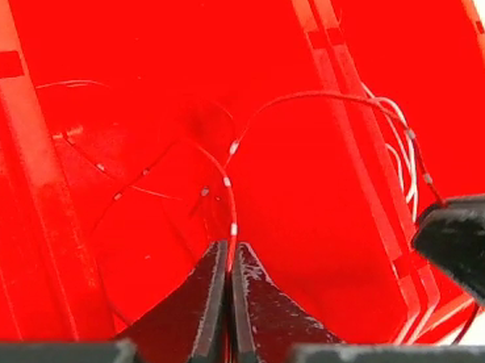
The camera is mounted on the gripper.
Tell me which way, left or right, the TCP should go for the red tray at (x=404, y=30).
right
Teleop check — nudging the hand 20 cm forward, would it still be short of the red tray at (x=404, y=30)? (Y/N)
N
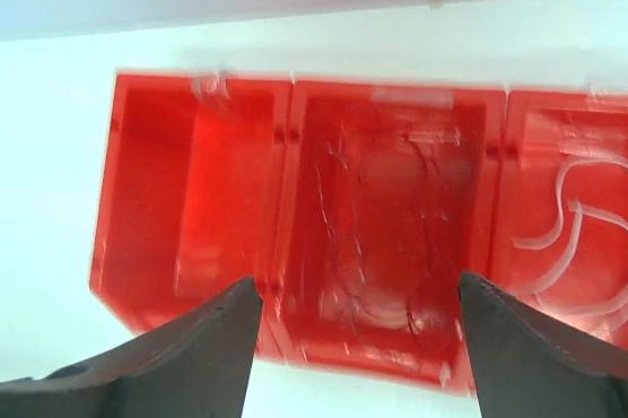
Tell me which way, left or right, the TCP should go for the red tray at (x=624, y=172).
right
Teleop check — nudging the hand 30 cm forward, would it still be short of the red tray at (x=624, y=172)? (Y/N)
N
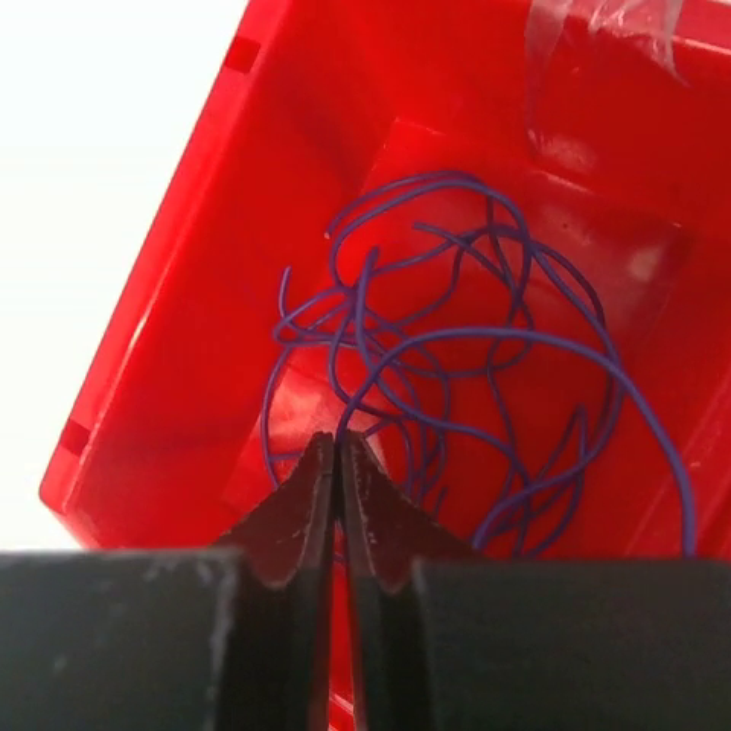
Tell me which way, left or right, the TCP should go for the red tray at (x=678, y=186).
right
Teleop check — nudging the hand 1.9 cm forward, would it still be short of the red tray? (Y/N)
Y
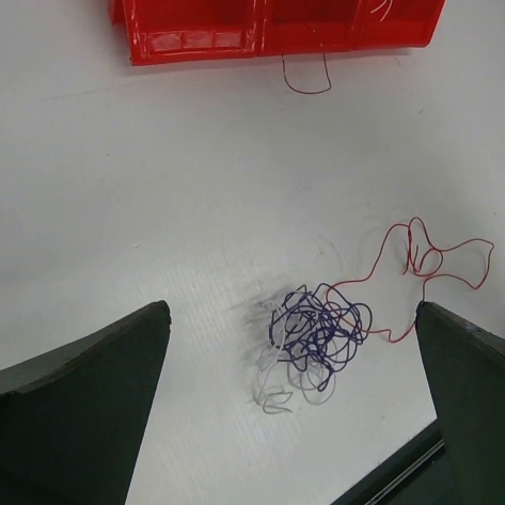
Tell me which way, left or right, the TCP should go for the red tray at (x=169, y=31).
left
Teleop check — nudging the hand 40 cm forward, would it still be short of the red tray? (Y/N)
N
